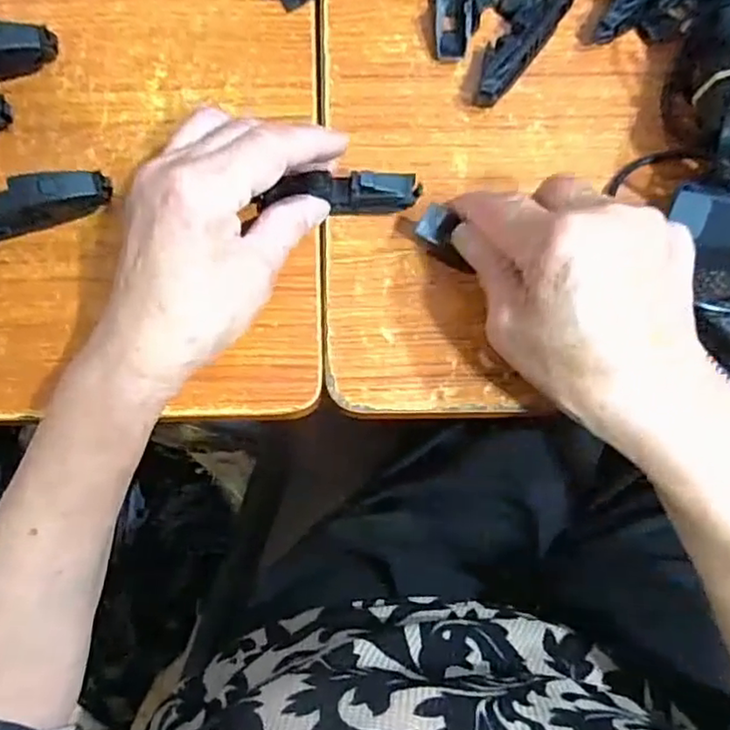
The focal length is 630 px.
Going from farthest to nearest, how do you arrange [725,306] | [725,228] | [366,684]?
1. [725,306]
2. [725,228]
3. [366,684]

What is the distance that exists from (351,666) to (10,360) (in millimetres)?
234

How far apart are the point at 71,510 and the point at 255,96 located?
23.4 centimetres

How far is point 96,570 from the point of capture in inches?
11.59

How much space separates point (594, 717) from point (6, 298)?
34.7cm

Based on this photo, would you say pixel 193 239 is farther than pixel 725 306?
No

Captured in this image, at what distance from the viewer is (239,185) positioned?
0.273 metres

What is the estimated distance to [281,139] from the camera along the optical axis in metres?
0.283

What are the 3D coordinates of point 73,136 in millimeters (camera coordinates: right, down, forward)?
(-159, -122, 346)

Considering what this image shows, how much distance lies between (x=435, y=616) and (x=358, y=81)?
0.971 ft

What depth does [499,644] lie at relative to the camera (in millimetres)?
328

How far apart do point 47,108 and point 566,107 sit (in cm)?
28.0

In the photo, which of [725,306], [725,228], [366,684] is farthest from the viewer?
[725,306]

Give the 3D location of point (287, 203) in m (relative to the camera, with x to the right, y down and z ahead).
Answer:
(-0.039, -0.077, 0.313)

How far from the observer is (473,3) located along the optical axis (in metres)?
0.346

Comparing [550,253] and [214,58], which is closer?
[550,253]

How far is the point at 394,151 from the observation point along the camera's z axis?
34.3cm

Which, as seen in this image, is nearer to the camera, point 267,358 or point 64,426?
point 64,426

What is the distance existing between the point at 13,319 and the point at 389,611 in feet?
0.865

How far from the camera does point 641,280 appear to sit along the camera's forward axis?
0.870 ft

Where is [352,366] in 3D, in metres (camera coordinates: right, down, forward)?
(-0.007, 0.002, 0.321)

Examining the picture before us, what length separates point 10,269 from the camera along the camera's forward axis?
0.329m

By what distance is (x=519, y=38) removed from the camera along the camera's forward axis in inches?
13.53
